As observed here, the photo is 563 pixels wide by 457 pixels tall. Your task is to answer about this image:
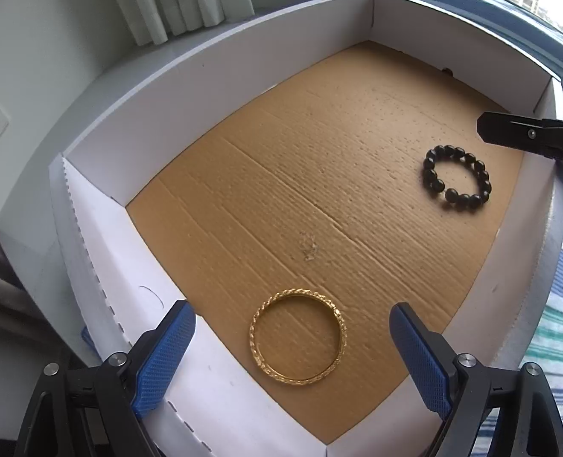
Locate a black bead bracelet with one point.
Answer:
[434,180]

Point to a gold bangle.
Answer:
[297,293]

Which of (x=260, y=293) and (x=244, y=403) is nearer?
(x=244, y=403)

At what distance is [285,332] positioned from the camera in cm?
17.2

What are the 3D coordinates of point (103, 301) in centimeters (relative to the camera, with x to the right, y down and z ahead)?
(-8.7, 3.5, 10.3)

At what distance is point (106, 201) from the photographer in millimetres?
206

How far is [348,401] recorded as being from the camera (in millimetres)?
143

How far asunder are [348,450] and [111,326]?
152 mm

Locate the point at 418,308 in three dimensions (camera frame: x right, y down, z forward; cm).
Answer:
(9.7, 5.6, 16.3)

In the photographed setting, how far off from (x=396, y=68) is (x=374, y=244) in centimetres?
26.6

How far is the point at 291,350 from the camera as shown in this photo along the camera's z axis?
166 millimetres

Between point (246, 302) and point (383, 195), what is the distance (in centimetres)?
14.0

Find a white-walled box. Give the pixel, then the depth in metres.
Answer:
(229, 67), 0.232 metres

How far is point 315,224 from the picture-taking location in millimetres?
204

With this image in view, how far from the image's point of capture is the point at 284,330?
0.173 meters

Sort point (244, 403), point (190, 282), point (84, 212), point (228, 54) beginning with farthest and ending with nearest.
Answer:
point (228, 54) → point (190, 282) → point (84, 212) → point (244, 403)

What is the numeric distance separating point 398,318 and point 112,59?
83.8 cm

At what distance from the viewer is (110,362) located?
66 millimetres

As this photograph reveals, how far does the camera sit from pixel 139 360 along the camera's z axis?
0.230 feet

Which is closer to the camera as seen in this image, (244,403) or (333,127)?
(244,403)
